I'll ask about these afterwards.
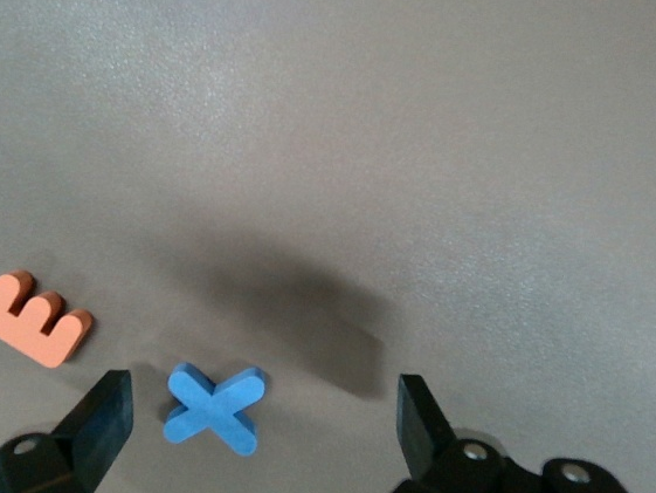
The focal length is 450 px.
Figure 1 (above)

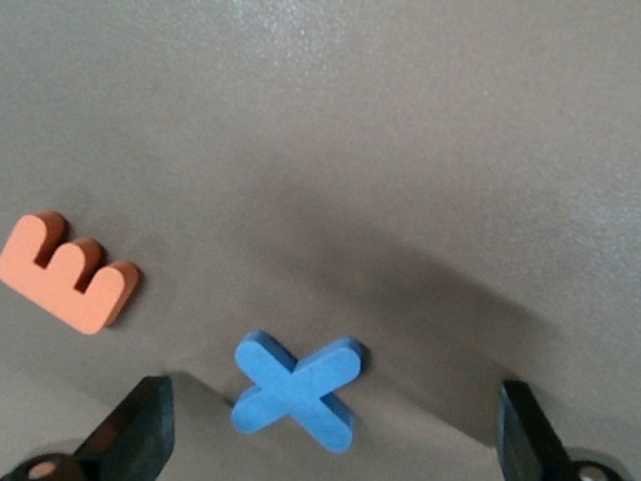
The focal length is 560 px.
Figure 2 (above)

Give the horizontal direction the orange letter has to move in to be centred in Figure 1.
right

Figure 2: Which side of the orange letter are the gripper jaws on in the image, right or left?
right

